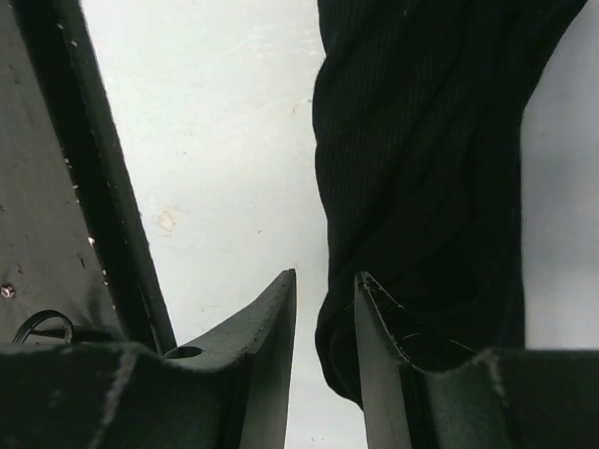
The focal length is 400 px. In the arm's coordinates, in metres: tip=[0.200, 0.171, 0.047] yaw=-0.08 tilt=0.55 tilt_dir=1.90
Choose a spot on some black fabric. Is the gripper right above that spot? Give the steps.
Black fabric: pixel (429, 75)
Going straight down, the gripper lands at: (331, 265)
Offset right in the image ≈ 0.032 m
Offset up in the image ≈ 0.072 m
Image right, in the arm's axes = (cos(yaw), sin(yaw)) = (cos(-0.08), sin(-0.08)) = (0.997, -0.080)
Image up, in the arm's axes = (-sin(yaw), cos(yaw)) = (0.080, 0.997)
Move = offset right * image right + offset up * image up = 0.032 * (0.997, -0.080) + 0.072 * (0.080, 0.997) = (0.038, 0.069) m
New position = tip + move = (0.200, 0.171) + (0.038, 0.069) = (0.238, 0.240) m
Distance to move = sqrt(0.038^2 + 0.069^2) = 0.079 m
Lined up (within 0.02 m)? 0.079 >= 0.02, so no
